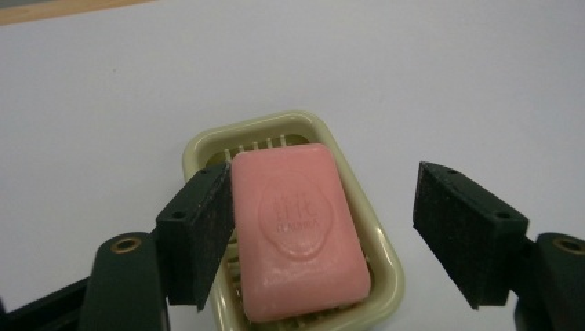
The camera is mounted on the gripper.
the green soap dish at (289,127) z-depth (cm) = 18
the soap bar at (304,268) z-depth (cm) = 12
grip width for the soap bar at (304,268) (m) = 0.05
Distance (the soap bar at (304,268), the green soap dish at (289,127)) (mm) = 91
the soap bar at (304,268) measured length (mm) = 74
